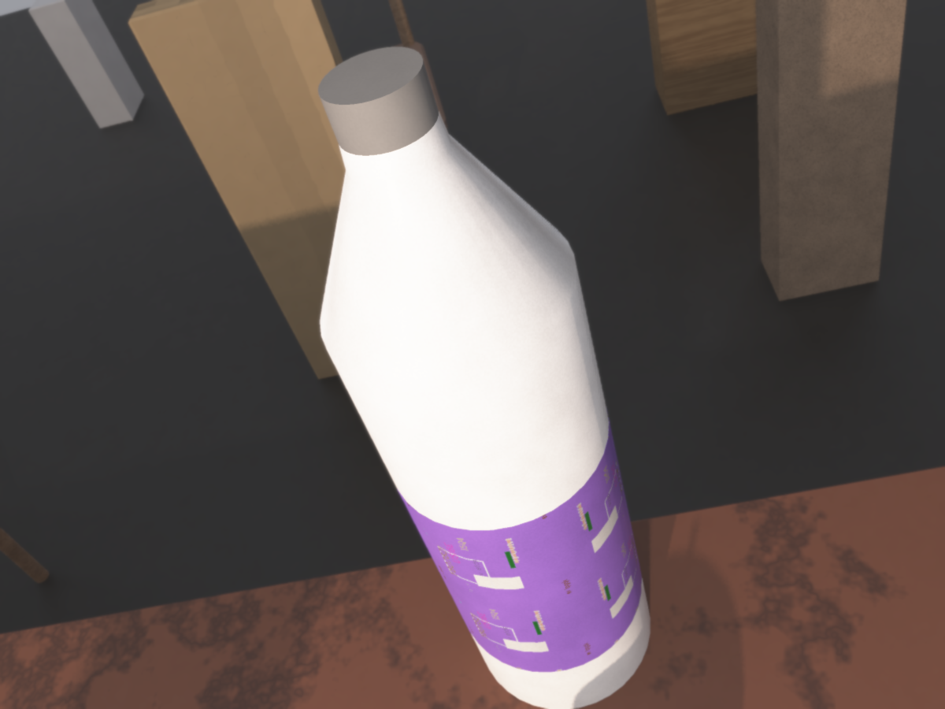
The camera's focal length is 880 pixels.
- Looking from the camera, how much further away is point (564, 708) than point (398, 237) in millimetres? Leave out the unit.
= 170
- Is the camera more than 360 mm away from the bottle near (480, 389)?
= no
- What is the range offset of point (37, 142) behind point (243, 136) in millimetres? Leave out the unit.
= 1721
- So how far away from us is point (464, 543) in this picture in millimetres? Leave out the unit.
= 328
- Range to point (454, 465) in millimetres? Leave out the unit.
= 291
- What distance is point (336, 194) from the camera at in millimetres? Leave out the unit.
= 1626
